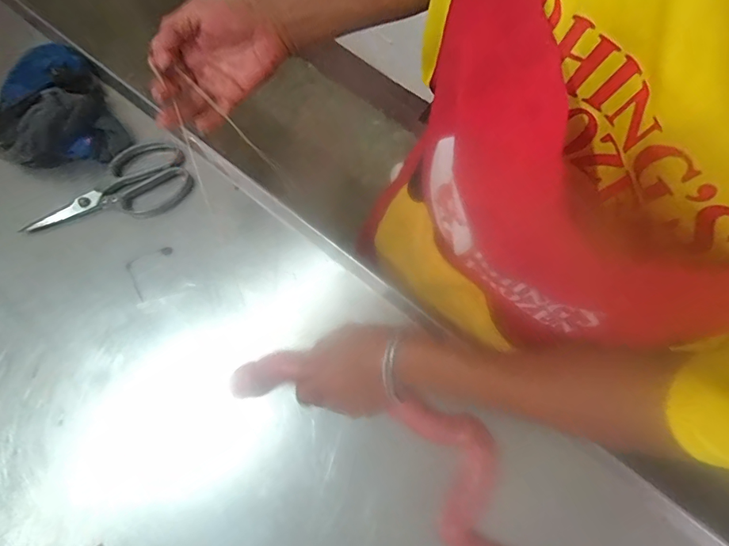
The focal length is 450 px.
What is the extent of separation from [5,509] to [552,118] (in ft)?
1.990

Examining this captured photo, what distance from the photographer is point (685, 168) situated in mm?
181

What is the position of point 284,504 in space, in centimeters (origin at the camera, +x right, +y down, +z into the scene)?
(-8.1, 23.5, 45.3)

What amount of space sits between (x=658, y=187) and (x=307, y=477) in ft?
1.328

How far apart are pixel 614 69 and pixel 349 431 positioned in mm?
385

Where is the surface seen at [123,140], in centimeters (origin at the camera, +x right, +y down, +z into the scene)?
(-29.2, -16.1, 53.9)

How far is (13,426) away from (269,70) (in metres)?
0.467

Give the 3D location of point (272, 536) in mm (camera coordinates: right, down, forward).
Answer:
(-91, 262, 443)

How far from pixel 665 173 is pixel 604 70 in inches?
2.05

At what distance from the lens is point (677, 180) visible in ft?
0.610

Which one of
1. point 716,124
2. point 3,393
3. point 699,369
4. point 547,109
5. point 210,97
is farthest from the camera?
point 3,393

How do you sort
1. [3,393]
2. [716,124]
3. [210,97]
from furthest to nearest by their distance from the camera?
[3,393]
[210,97]
[716,124]

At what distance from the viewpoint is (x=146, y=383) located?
1.673ft

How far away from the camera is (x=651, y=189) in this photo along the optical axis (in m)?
0.199

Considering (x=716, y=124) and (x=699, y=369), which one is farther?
(x=699, y=369)

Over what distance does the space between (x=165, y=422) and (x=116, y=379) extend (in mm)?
74

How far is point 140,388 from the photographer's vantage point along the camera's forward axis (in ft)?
1.657

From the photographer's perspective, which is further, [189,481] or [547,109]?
[189,481]

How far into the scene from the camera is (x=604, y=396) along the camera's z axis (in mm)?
321

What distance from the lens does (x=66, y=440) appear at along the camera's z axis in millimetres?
476

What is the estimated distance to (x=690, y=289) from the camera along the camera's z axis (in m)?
0.215

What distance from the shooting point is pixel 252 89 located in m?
0.452
